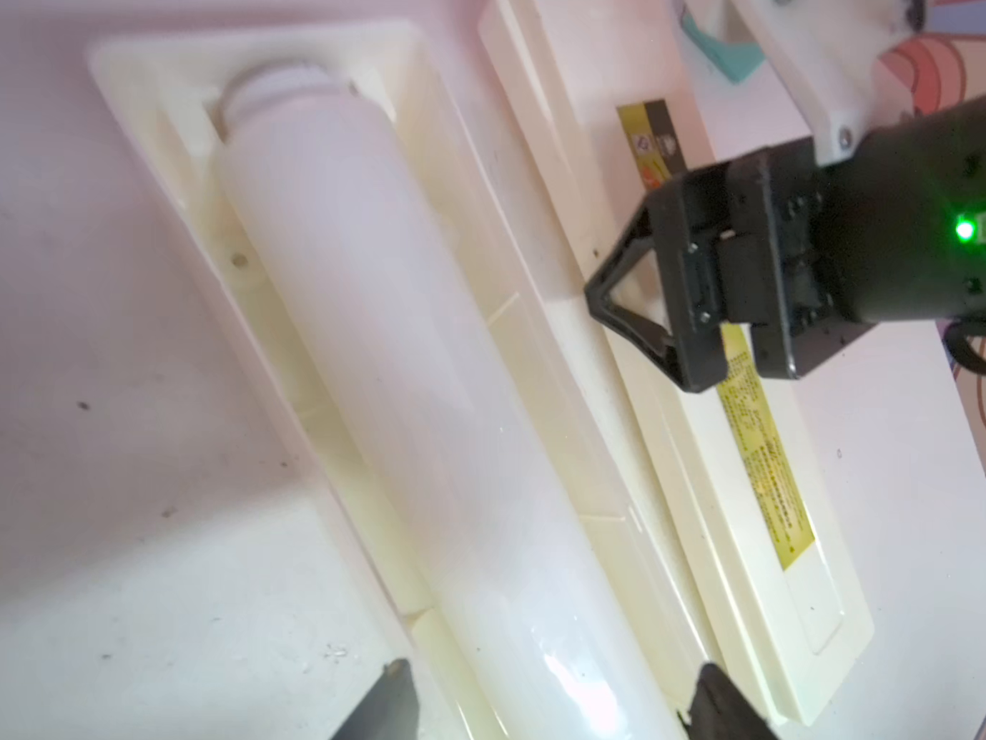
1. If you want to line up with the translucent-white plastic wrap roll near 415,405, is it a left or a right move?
Left.
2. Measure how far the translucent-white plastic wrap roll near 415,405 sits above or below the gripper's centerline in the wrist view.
Up by 25 mm.
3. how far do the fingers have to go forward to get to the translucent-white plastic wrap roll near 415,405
69 mm.
